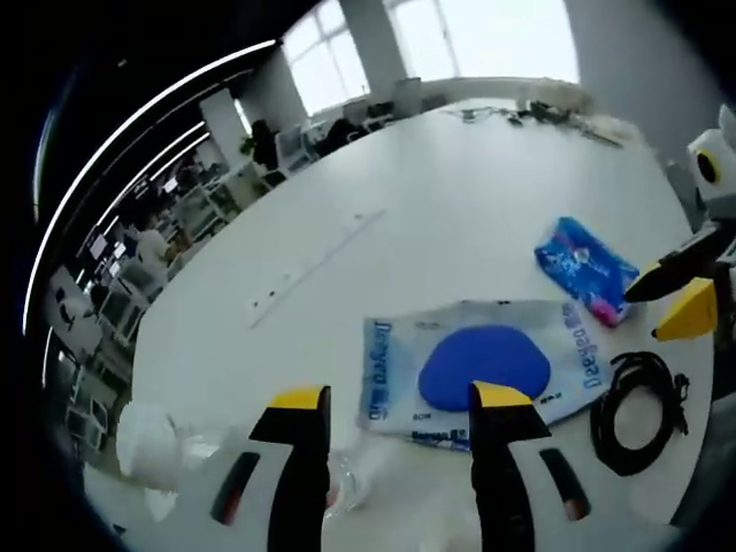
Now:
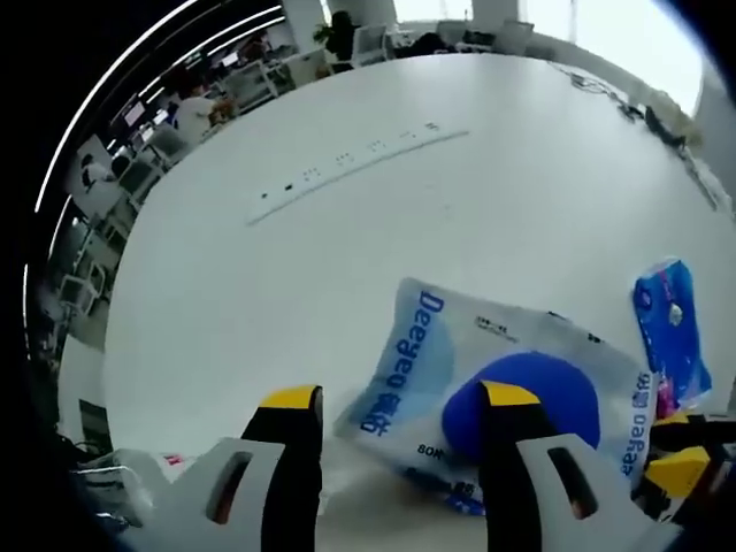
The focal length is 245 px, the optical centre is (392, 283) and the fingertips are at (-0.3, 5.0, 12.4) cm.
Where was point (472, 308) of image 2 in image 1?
[410, 320]
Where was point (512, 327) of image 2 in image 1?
[441, 320]
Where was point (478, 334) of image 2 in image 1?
[421, 332]
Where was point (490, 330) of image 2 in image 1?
[427, 328]
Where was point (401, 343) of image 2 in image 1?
[372, 354]
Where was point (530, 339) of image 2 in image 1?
[457, 322]
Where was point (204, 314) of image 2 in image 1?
[231, 395]
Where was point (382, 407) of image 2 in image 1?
[378, 399]
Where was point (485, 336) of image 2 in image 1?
[426, 332]
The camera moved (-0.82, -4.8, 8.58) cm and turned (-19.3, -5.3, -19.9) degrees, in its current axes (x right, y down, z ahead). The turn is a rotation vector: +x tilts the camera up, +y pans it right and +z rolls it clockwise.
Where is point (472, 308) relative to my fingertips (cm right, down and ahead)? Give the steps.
Match in image 1: (410, 320)
Lens distortion: small
Corrected for the turn = (410, 320) rotated by (19.3, 5.3, 19.9) degrees = (433, 246)
Disparity in y = 246 - 308 = -62 px
Pixels from centre = 246 - 283 = -37 px
Depth = (focal length * move down - pixels from centre * move ahead) / disparity = (245 * (-4.8) - (-37) * 8.58) / (-62) = (-1176 - (-317.46)) / (-62) = -858.54 / (-62) = 13.8 cm
Right of the camera ~ 4.7 cm
Down from the camera ~ 1.5 cm
Offset = (right, down, depth) - fingertips = (4.7, 1.5, 13.8) - (-0.3, 5.0, 12.4) = (5.0, -3.5, 1.4) cm
Between the fingers? no
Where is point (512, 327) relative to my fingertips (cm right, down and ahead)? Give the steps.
Match in image 1: (441, 320)
Lens distortion: small
Corrected for the turn = (441, 320) rotated by (19.3, 5.3, 19.9) degrees = (463, 257)
Disparity in y = 257 - 327 = -70 px
Pixels from centre = 257 - 283 = -26 px
Depth = (focal length * move down - pixels from centre * move ahead) / disparity = (245 * (-4.8) - (-26) * 8.58) / (-70) = (-1176 - (-223.08)) / (-70) = -952.92 / (-70) = 13.6 cm
Right of the camera ~ 7.3 cm
Down from the camera ~ 2.7 cm
Offset = (right, down, depth) - fingertips = (7.3, 2.7, 13.6) - (-0.3, 5.0, 12.4) = (7.6, -2.3, 1.2) cm
Between the fingers? no
